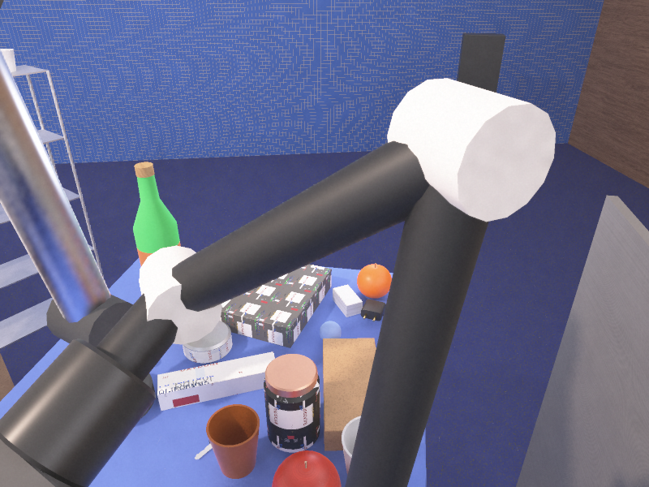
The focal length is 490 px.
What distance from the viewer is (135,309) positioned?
36.4cm

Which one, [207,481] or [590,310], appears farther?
[590,310]

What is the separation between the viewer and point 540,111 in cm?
21.4

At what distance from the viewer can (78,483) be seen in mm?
312

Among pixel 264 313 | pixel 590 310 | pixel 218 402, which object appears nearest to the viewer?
pixel 218 402

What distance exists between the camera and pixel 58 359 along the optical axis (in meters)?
0.335

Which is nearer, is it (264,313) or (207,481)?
(207,481)

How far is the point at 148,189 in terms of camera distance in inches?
32.73

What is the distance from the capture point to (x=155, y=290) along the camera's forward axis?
359mm

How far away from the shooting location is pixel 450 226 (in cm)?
24.2

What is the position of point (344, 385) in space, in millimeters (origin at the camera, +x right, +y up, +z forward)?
(30, -215, 736)

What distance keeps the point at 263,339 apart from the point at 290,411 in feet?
0.858

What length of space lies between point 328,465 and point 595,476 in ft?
1.949

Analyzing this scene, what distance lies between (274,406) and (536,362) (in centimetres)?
176.7

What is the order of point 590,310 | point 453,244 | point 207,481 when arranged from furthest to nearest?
point 590,310, point 207,481, point 453,244

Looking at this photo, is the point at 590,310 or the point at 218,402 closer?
the point at 218,402

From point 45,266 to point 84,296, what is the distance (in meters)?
0.062

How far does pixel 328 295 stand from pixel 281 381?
38.8 centimetres

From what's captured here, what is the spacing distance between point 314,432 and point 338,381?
3.63 inches

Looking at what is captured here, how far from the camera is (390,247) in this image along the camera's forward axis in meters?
2.946

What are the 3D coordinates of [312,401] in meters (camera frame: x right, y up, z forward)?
(-0.016, -0.209, 0.646)

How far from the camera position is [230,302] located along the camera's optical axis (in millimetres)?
914

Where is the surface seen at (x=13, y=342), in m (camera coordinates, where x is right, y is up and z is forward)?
(-1.397, -0.443, 2.188)
